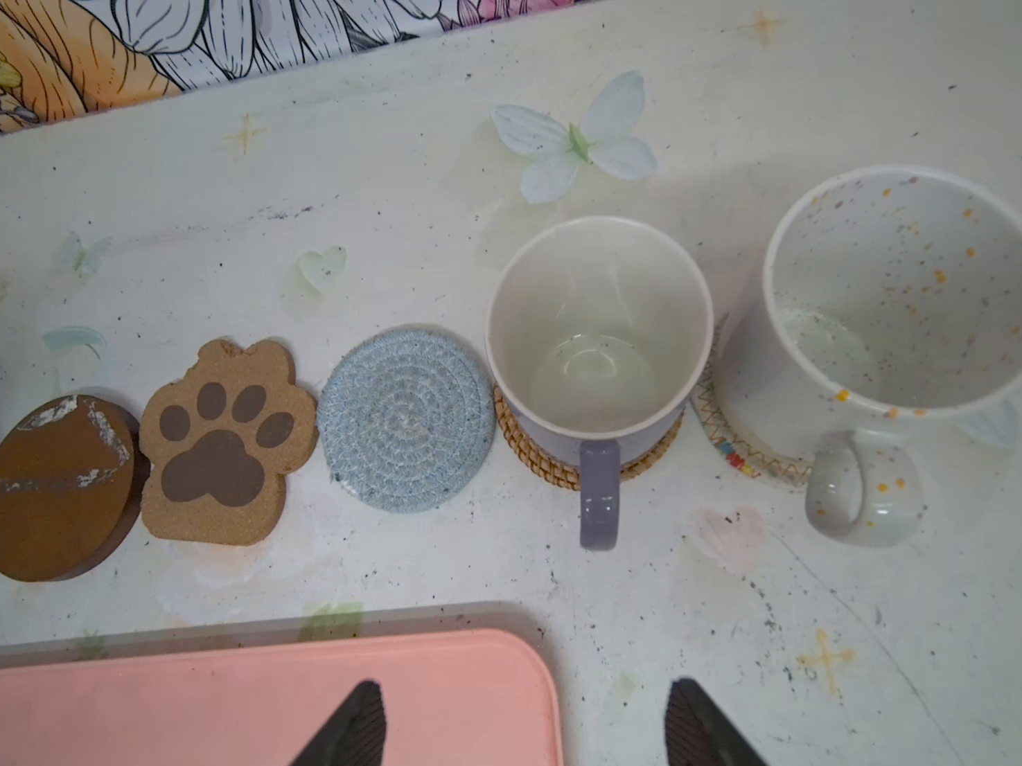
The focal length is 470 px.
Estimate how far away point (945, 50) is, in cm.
29.0
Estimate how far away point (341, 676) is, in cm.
24.4
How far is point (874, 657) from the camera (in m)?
0.22
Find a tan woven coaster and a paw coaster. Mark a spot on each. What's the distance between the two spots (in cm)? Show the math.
Tan woven coaster: pixel (549, 474), depth ≈ 25.6 cm
Paw coaster: pixel (230, 422), depth ≈ 28.5 cm
Gap in the image plane ≈ 19.6 cm
Depth gap = 28.5 − 25.6 = 2.9 cm
Distance = √(gap in the image plane² + depth gap²) = √(19.6² + 2.9²) = 19.8 cm
